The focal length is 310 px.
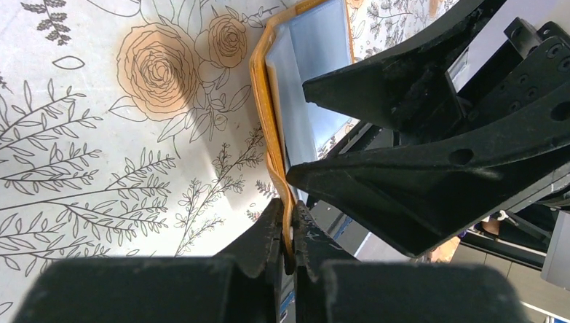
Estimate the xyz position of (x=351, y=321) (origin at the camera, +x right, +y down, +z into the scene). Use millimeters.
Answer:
(6, 15, 30)

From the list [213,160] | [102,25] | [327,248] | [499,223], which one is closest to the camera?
[327,248]

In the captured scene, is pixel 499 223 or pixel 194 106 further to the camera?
pixel 499 223

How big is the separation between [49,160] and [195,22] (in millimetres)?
84

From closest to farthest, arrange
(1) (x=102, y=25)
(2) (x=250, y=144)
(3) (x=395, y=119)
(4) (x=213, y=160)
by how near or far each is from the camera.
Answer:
(1) (x=102, y=25) → (4) (x=213, y=160) → (2) (x=250, y=144) → (3) (x=395, y=119)

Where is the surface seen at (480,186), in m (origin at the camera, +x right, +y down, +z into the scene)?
(0.083, 0.010, 0.130)

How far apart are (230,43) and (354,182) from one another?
0.313 feet

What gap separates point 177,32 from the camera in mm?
140

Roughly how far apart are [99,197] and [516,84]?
187 millimetres

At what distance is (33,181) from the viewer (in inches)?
4.32

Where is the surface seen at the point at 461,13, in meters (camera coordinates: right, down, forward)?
(0.096, -0.081, 0.168)

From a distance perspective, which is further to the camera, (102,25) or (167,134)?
(167,134)

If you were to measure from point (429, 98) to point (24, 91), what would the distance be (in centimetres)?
20.1

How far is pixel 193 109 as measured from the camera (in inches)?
6.09

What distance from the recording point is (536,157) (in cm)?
11.1

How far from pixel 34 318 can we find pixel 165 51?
0.13 m

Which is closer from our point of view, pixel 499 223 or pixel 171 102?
pixel 171 102

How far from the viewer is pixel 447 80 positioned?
18.5 cm

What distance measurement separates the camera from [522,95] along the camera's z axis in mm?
134

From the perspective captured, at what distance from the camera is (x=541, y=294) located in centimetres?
379.3

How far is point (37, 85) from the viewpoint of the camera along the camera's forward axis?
0.345ft

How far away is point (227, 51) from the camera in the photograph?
0.16m

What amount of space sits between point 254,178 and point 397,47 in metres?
0.12
